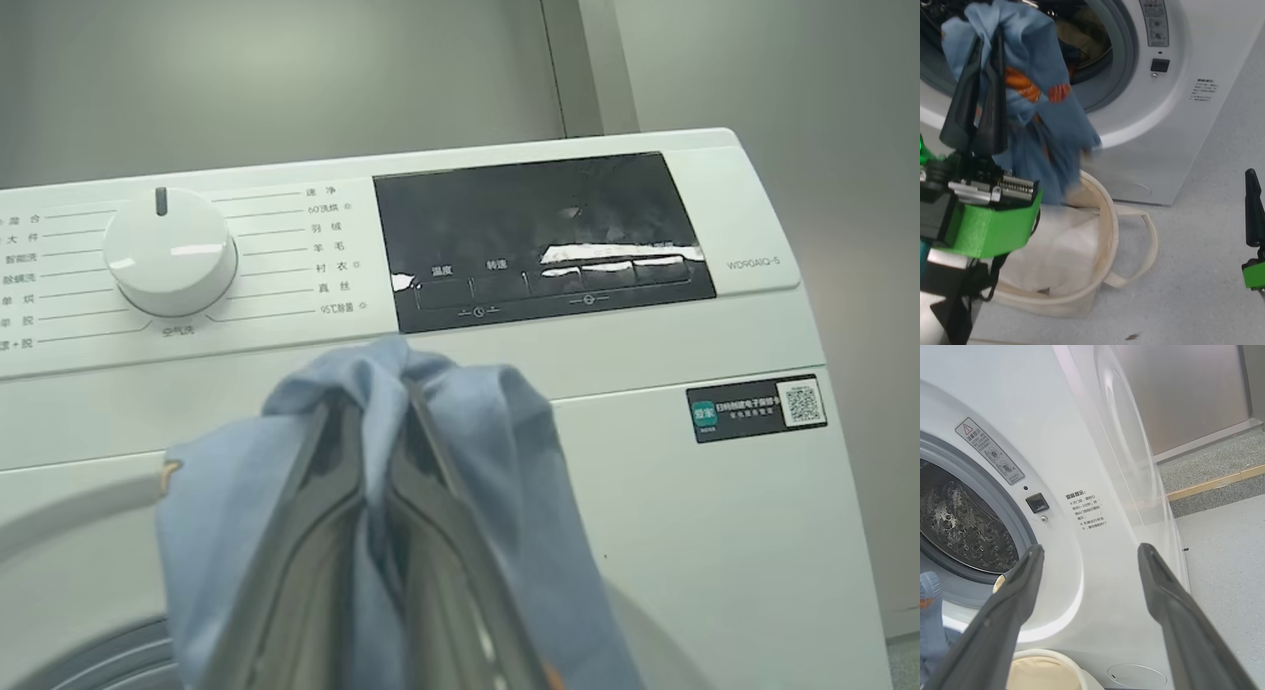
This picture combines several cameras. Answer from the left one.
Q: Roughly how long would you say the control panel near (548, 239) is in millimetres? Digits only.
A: 158
